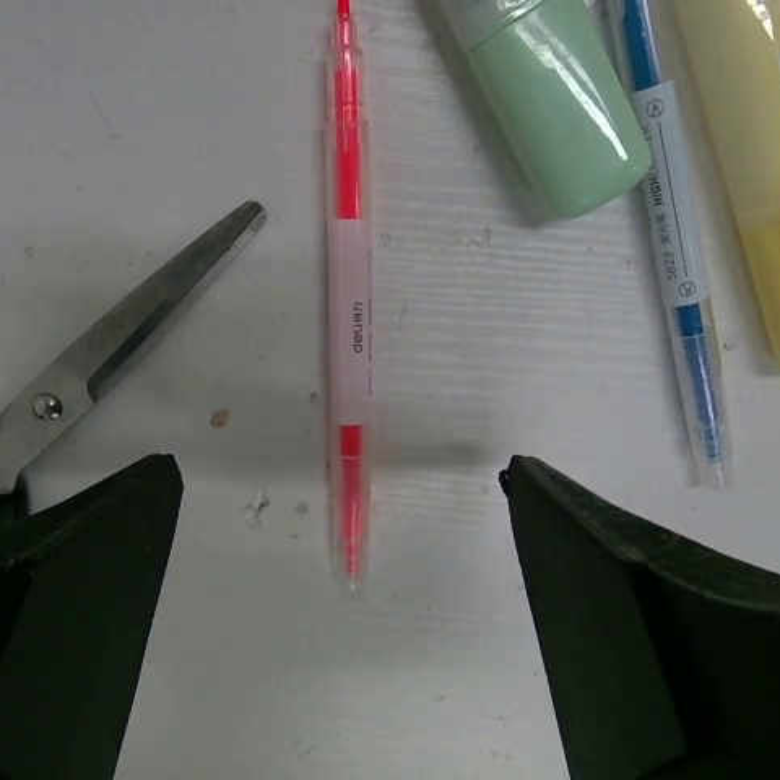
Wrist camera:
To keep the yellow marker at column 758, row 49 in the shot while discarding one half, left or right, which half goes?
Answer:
Left
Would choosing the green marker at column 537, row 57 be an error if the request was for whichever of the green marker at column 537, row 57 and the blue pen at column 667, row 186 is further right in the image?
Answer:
Yes
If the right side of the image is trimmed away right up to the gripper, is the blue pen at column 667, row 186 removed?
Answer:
Yes
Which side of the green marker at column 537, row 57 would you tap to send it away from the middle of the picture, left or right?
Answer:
Left
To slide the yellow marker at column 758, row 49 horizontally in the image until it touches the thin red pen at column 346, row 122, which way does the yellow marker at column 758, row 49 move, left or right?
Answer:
Left
